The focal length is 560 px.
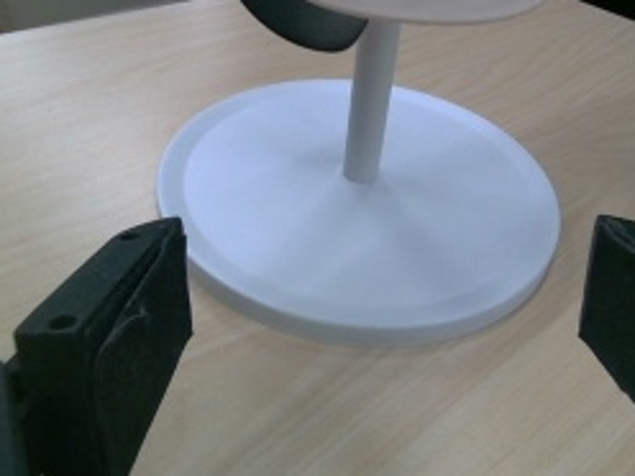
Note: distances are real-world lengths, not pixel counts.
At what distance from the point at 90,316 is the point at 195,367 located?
0.501ft

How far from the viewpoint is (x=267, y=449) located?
0.633 feet

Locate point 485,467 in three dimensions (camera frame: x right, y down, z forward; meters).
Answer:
(0.058, 0.079, 0.193)

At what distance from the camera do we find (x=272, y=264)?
24.0 cm

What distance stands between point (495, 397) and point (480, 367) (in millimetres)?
14

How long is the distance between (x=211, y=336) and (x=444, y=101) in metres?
0.224

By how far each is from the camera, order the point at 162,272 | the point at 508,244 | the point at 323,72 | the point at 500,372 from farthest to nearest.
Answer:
the point at 323,72
the point at 508,244
the point at 500,372
the point at 162,272

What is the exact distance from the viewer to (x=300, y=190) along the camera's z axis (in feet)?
0.920

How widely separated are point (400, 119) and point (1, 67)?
0.887ft

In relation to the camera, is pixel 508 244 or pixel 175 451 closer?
pixel 175 451

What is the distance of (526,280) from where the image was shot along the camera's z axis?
9.63 inches

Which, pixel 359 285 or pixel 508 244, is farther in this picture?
pixel 508 244

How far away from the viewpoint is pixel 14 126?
1.065 ft

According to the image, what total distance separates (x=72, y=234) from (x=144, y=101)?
12.6cm

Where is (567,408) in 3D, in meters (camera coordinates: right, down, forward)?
(0.095, 0.065, 0.211)

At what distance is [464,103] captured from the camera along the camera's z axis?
0.385 m

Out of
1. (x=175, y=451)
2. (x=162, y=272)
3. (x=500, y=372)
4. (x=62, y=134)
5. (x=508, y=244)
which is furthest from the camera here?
(x=62, y=134)

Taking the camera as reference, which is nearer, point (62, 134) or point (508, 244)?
point (508, 244)

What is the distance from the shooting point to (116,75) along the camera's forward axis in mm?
380

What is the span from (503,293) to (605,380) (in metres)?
0.052

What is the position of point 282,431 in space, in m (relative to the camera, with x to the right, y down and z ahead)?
(-0.012, 0.068, 0.198)

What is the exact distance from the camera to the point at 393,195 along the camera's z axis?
0.932ft

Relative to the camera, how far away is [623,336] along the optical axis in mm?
86
